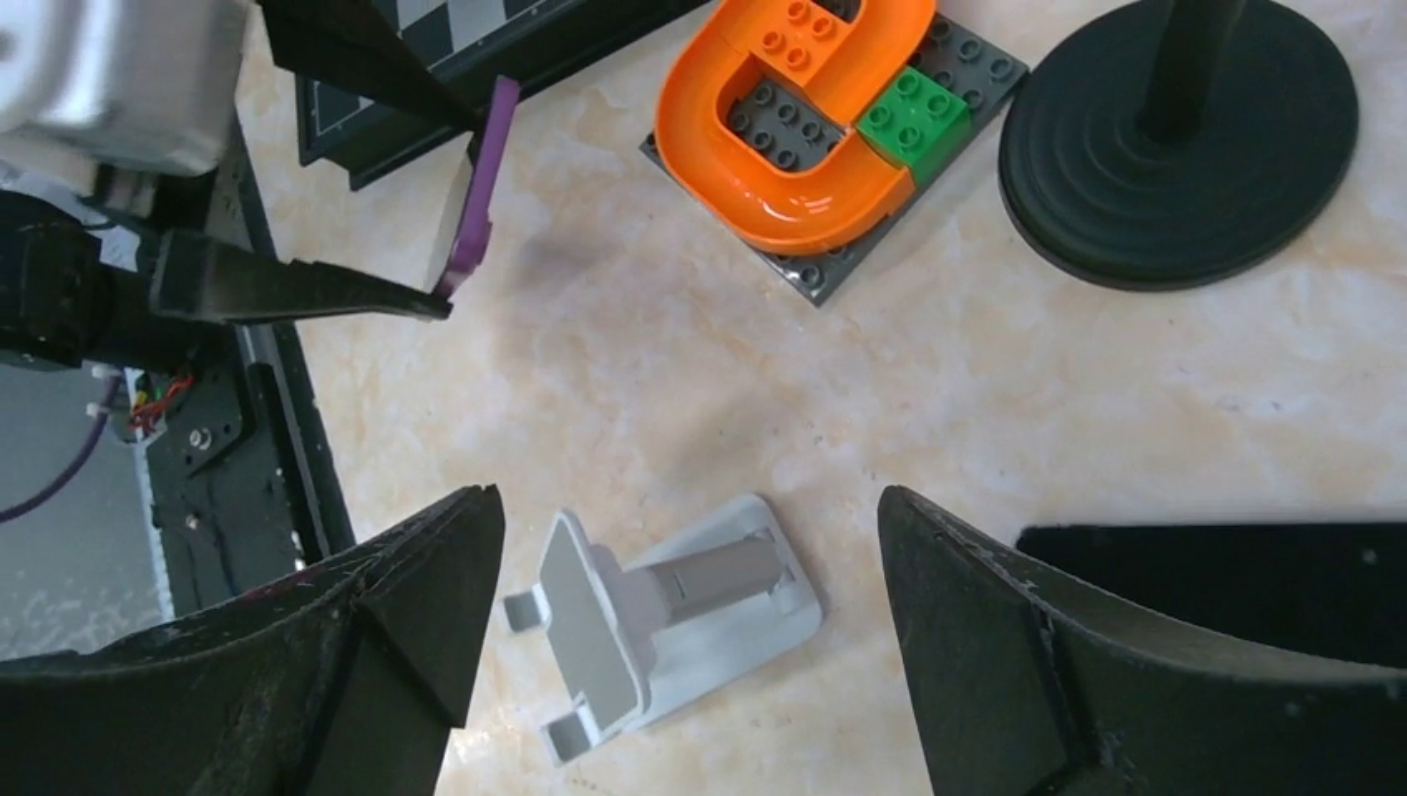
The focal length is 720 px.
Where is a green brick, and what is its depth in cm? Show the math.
Pixel: (916, 123)
Endpoints: (883, 95), (951, 152)
Apparent span = √((951 - 883)² + (152 - 95)²) = 89 px
True span ≈ 3.6 cm
Distance from the camera = focal length × true span / apparent span = 720 × 3.6 / 89 = 29.1 cm
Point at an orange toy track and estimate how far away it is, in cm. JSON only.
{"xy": [793, 211], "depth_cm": 30.5}
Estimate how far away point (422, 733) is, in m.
0.108
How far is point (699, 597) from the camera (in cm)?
24.9
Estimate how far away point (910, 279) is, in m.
0.303
